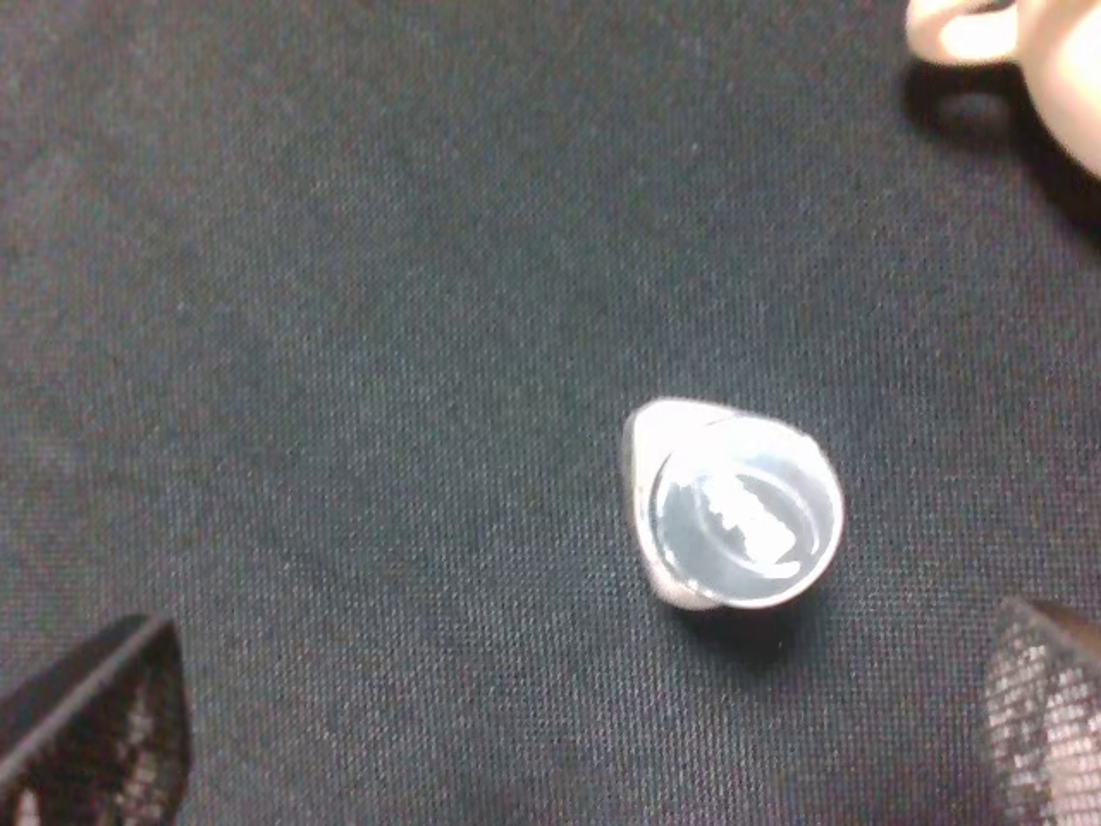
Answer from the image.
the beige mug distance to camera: 22.3 cm
